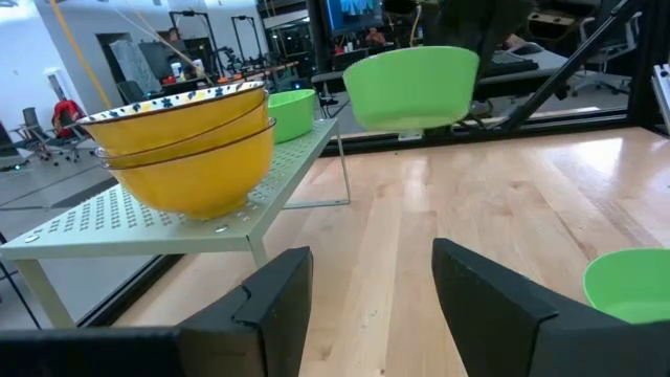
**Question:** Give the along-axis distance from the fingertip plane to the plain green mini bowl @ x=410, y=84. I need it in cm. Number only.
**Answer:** 17.9

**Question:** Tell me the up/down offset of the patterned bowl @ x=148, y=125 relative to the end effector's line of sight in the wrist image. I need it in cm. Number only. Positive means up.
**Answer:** 2.7

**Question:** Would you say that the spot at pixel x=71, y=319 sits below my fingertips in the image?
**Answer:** yes

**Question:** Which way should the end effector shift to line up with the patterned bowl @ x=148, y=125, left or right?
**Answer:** left

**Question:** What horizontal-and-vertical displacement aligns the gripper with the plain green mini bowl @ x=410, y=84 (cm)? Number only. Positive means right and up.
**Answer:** 4.6, 4.4

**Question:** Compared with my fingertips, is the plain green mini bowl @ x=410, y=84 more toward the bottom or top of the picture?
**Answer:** top

